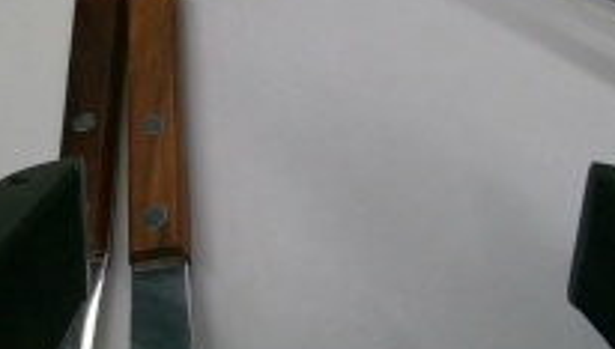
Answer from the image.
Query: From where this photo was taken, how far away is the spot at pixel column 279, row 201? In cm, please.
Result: Around 15.6 centimeters
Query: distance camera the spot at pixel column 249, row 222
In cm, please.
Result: Around 15.3 centimeters
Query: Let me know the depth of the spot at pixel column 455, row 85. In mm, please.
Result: Around 175 millimeters
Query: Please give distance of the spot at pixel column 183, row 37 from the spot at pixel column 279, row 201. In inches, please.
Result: Around 2.6 inches
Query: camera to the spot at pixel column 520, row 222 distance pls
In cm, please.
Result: Around 15.0 centimeters
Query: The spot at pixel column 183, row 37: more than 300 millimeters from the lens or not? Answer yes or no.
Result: No
